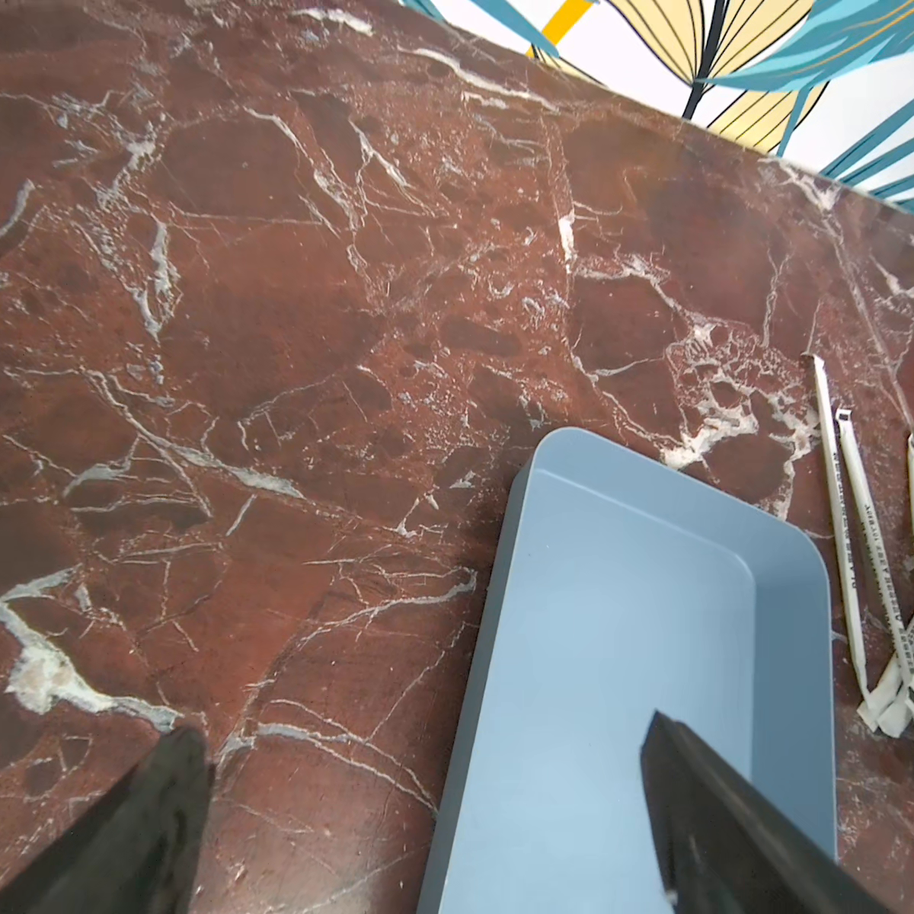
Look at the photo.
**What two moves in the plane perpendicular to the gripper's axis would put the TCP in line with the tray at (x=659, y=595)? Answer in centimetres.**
Shift 13.2 cm to the right and 11.1 cm down.

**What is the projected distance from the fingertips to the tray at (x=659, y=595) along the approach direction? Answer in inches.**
6.5 in from the fingertips.

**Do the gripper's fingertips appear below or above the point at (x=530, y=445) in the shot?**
In the shot, the gripper's fingertips are below the point at (x=530, y=445).

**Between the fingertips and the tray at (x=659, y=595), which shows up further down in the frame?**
In the frame, the fingertips appear further down.

